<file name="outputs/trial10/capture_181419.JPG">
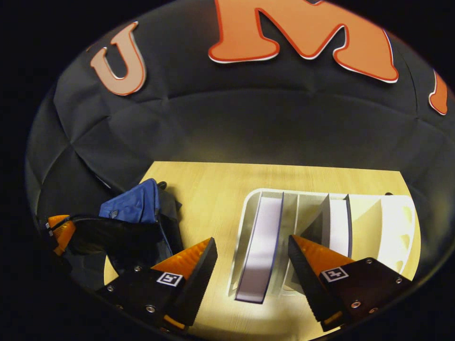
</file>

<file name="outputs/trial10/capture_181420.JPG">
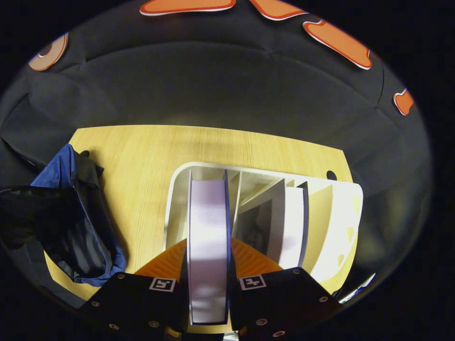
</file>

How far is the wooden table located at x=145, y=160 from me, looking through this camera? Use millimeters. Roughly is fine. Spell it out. three hundred forty-four millimetres
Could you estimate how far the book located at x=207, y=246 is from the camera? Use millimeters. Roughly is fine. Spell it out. one hundred seven millimetres
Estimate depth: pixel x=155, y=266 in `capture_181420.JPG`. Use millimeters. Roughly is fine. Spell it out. seventy-eight millimetres
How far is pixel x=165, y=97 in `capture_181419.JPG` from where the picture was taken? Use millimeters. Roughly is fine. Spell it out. three hundred sixty millimetres
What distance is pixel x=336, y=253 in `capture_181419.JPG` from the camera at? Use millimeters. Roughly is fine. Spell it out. eighty-two millimetres
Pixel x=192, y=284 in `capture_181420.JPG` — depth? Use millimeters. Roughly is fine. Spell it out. eighty-three millimetres
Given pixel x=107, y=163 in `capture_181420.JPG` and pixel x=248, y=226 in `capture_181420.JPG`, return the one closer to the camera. pixel x=248, y=226 in `capture_181420.JPG`
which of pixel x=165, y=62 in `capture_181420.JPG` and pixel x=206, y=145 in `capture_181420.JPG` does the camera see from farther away pixel x=206, y=145 in `capture_181420.JPG`
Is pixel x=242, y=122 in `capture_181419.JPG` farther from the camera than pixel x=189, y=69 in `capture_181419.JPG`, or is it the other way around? pixel x=242, y=122 in `capture_181419.JPG`
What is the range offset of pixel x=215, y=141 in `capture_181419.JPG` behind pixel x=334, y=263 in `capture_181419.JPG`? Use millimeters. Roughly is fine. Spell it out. four hundred twenty-nine millimetres
